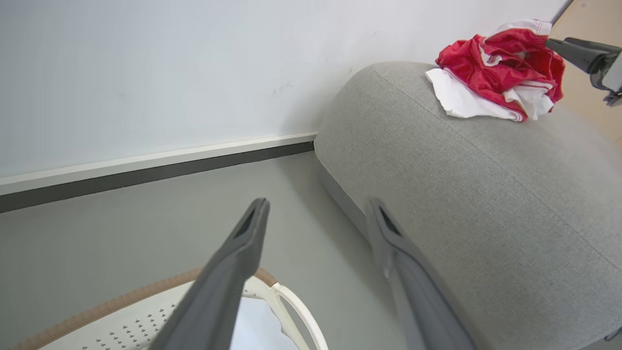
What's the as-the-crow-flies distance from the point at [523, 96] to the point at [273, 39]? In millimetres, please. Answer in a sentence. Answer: The point at [523, 96] and the point at [273, 39] sit about 435 millimetres from each other.
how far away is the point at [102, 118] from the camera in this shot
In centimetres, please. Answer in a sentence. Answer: The camera is separated from the point at [102, 118] by 36.7 centimetres.
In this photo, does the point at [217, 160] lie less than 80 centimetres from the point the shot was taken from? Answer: yes
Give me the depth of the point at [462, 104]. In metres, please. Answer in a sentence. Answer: The z-distance from the camera to the point at [462, 104] is 0.370 metres.
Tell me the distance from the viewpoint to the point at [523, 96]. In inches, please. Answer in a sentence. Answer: The point at [523, 96] sits 14.4 inches from the camera.
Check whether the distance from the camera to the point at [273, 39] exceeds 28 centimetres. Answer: yes
